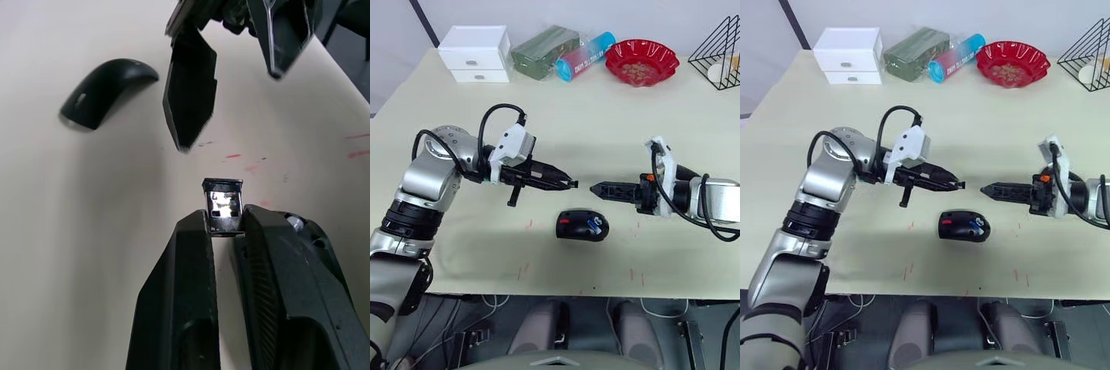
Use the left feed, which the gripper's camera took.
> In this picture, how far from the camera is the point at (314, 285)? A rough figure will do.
~0.06 m
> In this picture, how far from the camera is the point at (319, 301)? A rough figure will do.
~0.06 m
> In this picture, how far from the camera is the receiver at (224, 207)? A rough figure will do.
~0.10 m
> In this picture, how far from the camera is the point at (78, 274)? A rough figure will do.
~0.23 m
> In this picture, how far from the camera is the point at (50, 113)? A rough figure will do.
~0.36 m
